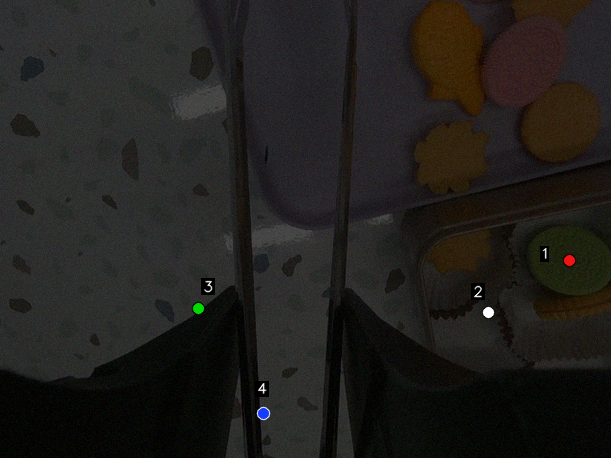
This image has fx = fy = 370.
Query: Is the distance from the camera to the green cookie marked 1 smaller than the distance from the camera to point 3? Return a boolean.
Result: True
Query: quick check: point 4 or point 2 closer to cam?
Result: Point 2
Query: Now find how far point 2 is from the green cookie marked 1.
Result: 2.5 in
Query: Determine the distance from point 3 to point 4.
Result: 4.5 in
